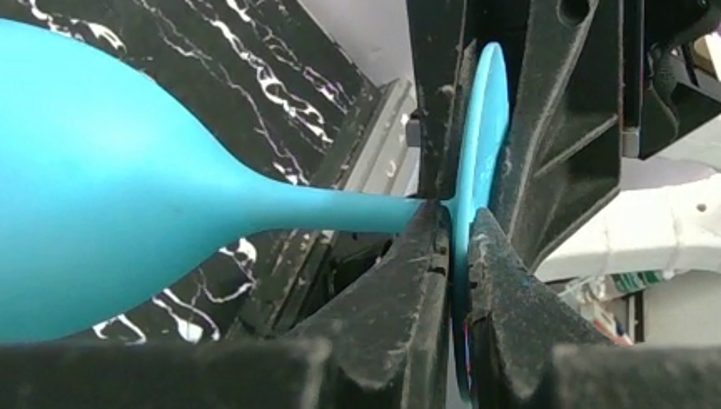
Input: What's the depth of point x=610, y=121 in this frame? Roughly is fine.
Output: It's about 8 inches away.
Input: Tell which is farther away: point x=337, y=252 or point x=686, y=24.
Output: Looks like point x=337, y=252.
Input: Could you work out the distance between point x=686, y=24 and point x=561, y=267? Roughly is fine.
Output: My estimate is 10 inches.
Input: Tell me how far into the scene point x=321, y=321 sits, measured from the camera. Roughly is fine.
Output: Looks like 4 inches.
Input: Point x=594, y=80 further away than point x=561, y=267? Answer yes or no.
Output: No.
Input: So how far is point x=321, y=321 from point x=594, y=80? Roughly is fine.
Output: Looks like 5 inches.
Input: What distance is point x=665, y=50 from the camera at? Roughly is fine.
Output: Close to 12 inches.
